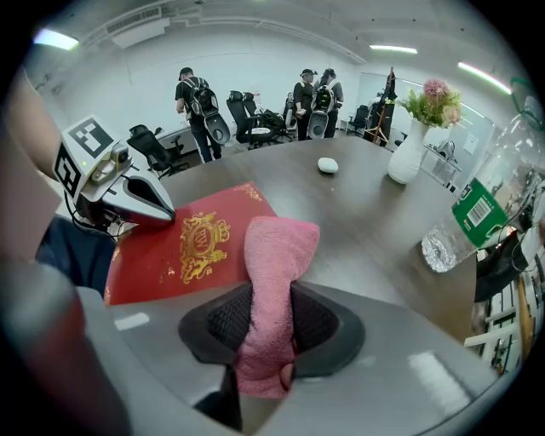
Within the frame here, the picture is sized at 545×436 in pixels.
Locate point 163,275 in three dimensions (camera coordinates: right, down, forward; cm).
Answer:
(-12.5, 6.6, 11.6)

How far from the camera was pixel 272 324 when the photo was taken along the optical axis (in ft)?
0.279

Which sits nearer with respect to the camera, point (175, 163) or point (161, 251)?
point (161, 251)

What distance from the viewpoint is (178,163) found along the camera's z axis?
6.362 feet

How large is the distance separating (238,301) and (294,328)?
0.184 feet

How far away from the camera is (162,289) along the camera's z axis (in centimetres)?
10.5

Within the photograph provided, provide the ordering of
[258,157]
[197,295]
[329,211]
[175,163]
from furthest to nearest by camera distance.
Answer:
1. [175,163]
2. [258,157]
3. [329,211]
4. [197,295]

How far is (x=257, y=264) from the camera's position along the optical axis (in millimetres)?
105

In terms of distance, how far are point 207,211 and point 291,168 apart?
26.8 cm

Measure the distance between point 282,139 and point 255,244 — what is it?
3305 millimetres

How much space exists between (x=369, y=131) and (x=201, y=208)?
2.631 metres

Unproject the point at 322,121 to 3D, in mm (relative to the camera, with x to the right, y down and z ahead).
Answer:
(819, -1593, 1722)

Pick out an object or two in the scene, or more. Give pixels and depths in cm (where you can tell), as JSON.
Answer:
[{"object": "cloth", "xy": [276, 256], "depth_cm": 10.4}, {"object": "bottle", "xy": [477, 212]}]

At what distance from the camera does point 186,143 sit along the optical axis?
7.042 ft

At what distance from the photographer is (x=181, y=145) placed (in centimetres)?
176.0

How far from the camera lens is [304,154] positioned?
16.61 inches

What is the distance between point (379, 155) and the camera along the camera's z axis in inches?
18.08

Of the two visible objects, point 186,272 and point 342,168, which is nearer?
point 186,272
